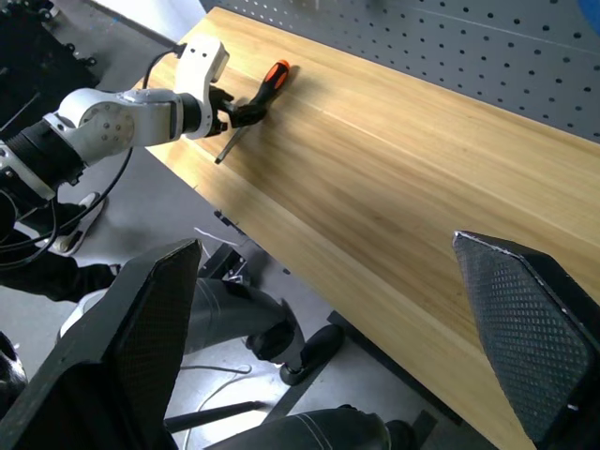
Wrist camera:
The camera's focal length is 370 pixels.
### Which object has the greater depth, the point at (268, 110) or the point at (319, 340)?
the point at (319, 340)

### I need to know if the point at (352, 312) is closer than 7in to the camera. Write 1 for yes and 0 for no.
0

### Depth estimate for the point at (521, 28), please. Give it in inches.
13.5in

